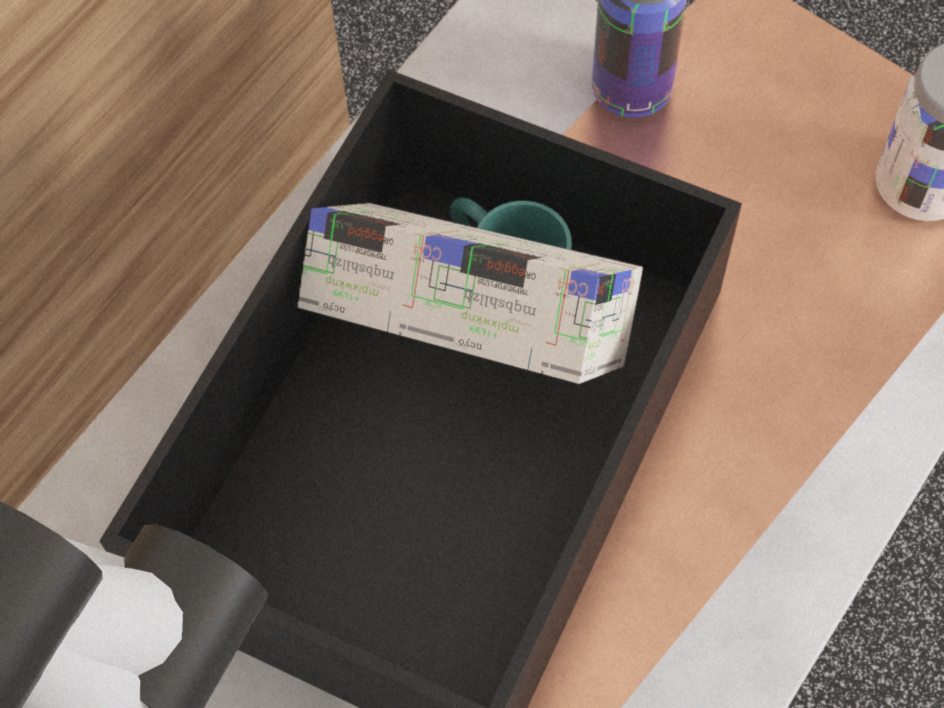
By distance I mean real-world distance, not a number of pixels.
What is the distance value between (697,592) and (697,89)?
15.95 inches

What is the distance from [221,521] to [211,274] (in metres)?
0.603

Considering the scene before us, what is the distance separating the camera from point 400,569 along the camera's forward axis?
3.439 feet

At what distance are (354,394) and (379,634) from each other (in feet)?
0.574

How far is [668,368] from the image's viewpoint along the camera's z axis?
1005mm

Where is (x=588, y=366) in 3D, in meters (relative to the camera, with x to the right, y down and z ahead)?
(0.071, 0.008, 0.966)

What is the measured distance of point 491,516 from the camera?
1.064 meters

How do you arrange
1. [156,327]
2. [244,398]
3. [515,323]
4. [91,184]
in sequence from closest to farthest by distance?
1. [515,323]
2. [244,398]
3. [91,184]
4. [156,327]

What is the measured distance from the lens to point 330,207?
1.047 metres

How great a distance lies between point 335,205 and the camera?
107.1 centimetres

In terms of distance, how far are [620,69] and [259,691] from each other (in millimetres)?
511

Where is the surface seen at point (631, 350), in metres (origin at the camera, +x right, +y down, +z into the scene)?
(0.113, -0.002, 1.118)

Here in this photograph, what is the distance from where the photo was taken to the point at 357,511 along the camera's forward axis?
42.03 inches

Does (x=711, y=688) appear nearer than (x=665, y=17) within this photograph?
Yes

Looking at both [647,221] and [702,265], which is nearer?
[702,265]

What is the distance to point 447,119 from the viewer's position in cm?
109.4

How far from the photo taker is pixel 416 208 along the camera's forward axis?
3.854 feet
